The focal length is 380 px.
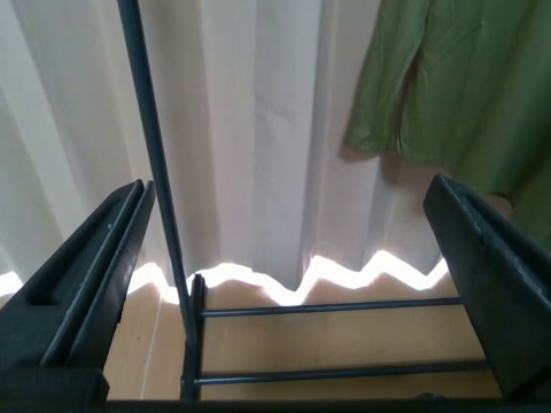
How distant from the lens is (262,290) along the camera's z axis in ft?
3.13

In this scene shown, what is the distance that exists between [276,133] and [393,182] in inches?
11.27

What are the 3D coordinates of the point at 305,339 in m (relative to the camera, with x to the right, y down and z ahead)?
(0.069, 0.300, 0.854)

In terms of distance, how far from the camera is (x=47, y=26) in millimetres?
549

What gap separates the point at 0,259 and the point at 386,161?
0.90 meters

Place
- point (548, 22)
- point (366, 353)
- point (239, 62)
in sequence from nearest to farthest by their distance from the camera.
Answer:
point (548, 22) < point (239, 62) < point (366, 353)

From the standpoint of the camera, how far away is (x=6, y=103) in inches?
25.83

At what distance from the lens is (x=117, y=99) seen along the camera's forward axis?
65.0 centimetres

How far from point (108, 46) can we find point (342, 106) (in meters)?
0.41

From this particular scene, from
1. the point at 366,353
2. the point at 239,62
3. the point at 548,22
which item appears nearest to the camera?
the point at 548,22

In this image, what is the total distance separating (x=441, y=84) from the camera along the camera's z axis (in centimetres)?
56.5

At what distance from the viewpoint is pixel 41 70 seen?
1.887 ft

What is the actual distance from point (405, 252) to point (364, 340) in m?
0.24

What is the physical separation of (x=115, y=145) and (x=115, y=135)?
2.1 cm

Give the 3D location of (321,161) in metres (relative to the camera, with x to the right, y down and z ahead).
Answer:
(0.094, -0.093, 0.761)

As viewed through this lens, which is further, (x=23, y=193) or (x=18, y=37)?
(x=23, y=193)

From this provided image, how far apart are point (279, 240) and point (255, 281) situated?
0.628 ft

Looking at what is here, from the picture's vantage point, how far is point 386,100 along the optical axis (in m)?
0.62

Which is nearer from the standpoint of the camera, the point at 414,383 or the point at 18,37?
the point at 18,37

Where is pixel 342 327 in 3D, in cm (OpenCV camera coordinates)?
(15.6, 28.0, 87.5)

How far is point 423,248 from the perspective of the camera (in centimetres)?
91.6

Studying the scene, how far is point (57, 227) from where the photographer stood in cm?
85.6
